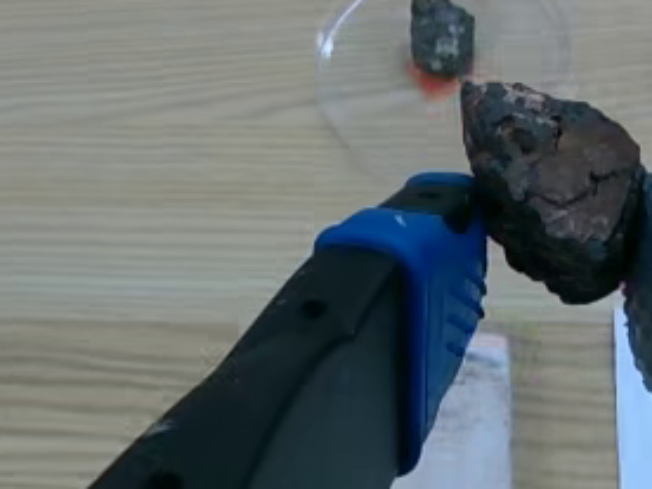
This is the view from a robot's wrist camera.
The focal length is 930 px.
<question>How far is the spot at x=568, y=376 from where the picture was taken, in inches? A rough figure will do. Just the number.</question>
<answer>11</answer>
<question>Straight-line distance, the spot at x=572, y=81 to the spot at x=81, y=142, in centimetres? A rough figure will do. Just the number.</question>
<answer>18</answer>
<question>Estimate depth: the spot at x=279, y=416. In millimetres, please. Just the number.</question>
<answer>88</answer>
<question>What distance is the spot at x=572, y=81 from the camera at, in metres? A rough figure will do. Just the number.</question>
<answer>0.31</answer>
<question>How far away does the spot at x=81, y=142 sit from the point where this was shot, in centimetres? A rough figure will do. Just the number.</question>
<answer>35</answer>
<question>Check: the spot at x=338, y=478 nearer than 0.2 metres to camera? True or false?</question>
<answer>true</answer>
